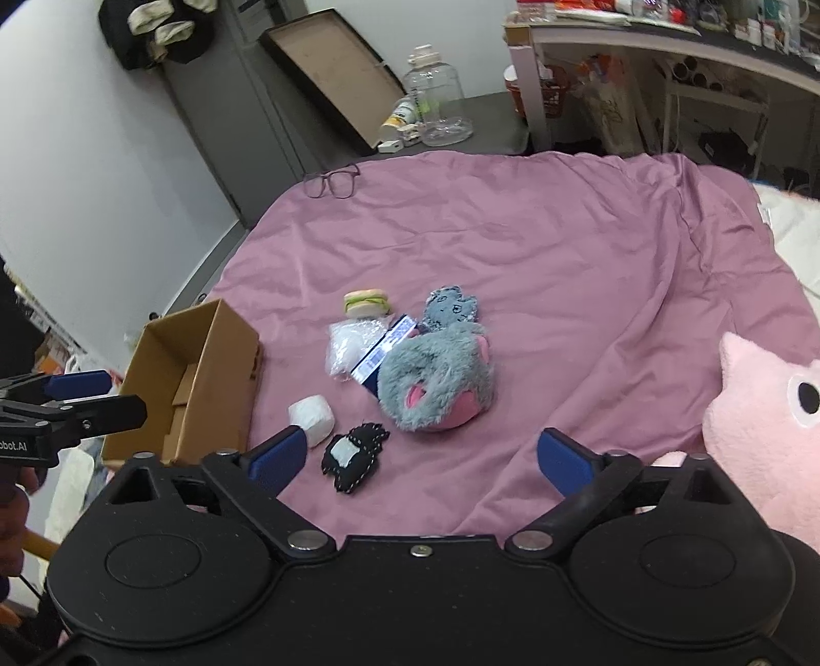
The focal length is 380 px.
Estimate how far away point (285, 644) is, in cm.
3.4
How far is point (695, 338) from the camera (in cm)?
31.1
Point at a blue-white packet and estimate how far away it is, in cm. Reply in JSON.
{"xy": [385, 351], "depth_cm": 33.2}
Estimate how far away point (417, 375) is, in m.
0.30
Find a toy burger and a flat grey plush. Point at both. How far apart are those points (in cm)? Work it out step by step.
Toy burger: pixel (367, 303), depth: about 40.7 cm
Flat grey plush: pixel (454, 306), depth: about 38.5 cm
Difference in the image plane: about 9.1 cm
Depth difference = 40.7 - 38.5 = 2.2 cm
Total distance = sqrt(difference in the image plane^2 + depth difference^2) = sqrt(9.1^2 + 2.2^2) = 9.4 cm
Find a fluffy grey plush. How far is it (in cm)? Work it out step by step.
Pixel: (436, 382)
Opposite edges: (379, 401), (491, 362)
Span in pixels = sqrt((491 - 379)^2 + (401 - 362)^2) = 119 px
Physical span: about 9.6 cm
Depth = focal length * physical span / span in pixels = 380 * 9.6 / 119 = 30.7 cm
